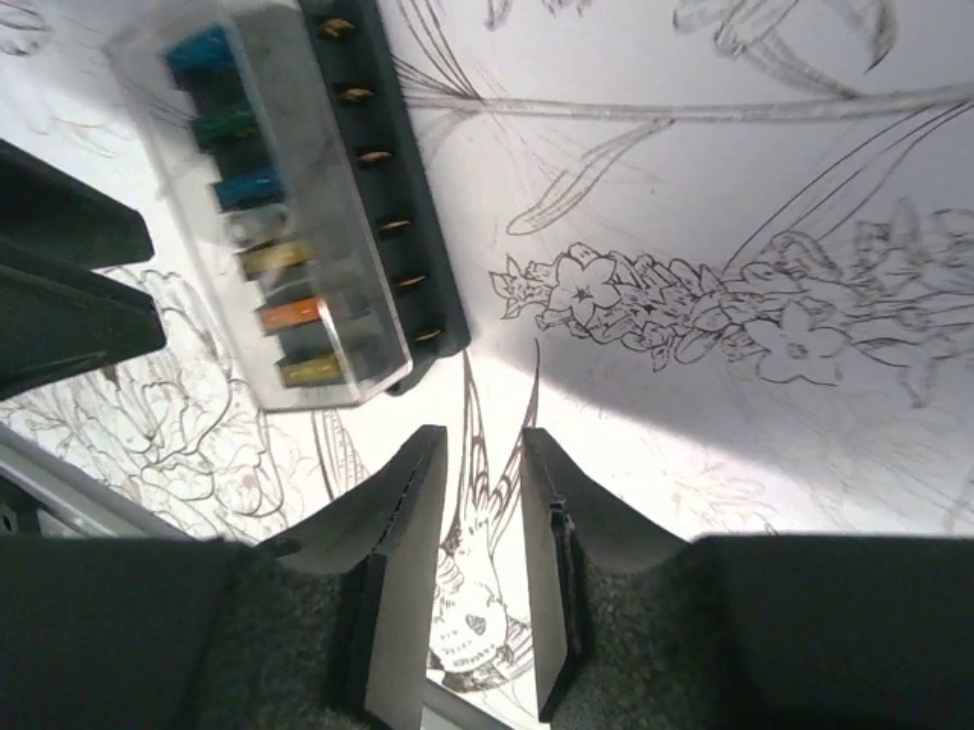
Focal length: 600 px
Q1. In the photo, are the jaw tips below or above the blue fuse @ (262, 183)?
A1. In the photo, the jaw tips are below the blue fuse @ (262, 183).

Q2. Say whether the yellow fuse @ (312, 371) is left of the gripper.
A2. yes

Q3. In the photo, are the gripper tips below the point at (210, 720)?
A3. No.

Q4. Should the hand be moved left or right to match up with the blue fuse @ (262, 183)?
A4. Easy: left.

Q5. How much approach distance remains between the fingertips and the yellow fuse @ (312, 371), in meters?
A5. 0.014 m or so.

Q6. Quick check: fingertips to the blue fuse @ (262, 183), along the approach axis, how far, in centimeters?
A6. The blue fuse @ (262, 183) is 3.8 cm ahead.

